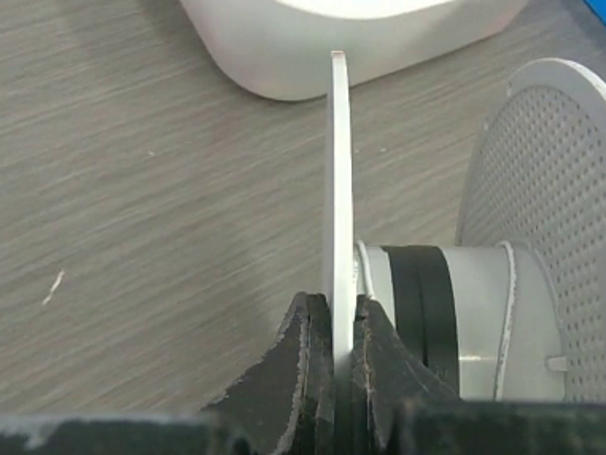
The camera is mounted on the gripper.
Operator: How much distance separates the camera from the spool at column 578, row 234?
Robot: Roughly 15.3 cm from the viewpoint.
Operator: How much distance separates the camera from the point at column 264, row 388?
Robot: Roughly 9.0 cm from the viewpoint.
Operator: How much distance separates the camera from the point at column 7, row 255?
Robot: Roughly 40.8 cm from the viewpoint.
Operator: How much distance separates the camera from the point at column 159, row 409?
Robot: Roughly 39.1 cm from the viewpoint.
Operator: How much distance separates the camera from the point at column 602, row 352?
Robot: Roughly 14.0 cm from the viewpoint.
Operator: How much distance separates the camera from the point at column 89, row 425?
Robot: Roughly 3.6 cm from the viewpoint.
